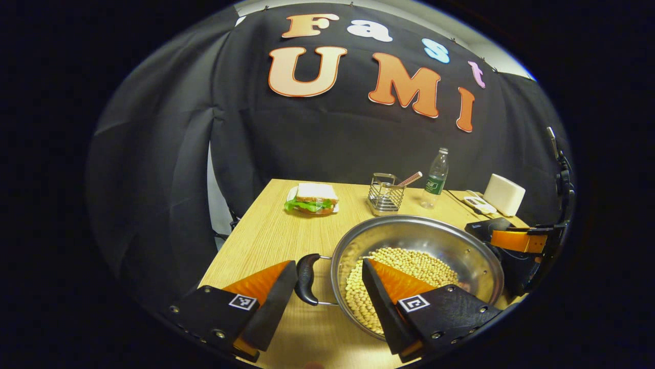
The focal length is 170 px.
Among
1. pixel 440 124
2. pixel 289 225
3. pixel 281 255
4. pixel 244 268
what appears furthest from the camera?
pixel 440 124

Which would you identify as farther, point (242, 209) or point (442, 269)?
point (242, 209)

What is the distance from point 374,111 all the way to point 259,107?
0.49 m

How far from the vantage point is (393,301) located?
0.07 metres

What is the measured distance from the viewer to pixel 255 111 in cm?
58.5

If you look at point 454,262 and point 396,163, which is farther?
point 396,163

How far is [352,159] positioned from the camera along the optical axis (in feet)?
2.30

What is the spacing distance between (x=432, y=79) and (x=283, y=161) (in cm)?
86.4

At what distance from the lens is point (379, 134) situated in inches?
25.45

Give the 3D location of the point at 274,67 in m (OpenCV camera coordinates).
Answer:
(-0.222, -0.565, 0.479)

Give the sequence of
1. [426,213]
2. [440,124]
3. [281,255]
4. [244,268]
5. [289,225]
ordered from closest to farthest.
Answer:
[244,268], [281,255], [289,225], [426,213], [440,124]

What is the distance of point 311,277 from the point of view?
147 millimetres

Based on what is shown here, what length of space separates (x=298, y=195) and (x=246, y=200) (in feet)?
1.60

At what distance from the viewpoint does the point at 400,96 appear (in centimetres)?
55.7

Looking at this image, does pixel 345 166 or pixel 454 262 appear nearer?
pixel 454 262

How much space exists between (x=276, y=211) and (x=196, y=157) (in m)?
0.41

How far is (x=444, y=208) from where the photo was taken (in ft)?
1.56

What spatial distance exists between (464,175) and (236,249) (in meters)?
1.12

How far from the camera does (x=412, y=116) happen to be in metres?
0.60

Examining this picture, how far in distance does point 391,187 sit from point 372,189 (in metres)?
0.09

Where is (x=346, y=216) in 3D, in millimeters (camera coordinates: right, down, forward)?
(47, 86, 409)

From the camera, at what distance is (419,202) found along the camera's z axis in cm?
51.3

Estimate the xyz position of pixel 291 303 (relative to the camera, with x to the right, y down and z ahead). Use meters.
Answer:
(-0.048, 0.174, 0.159)
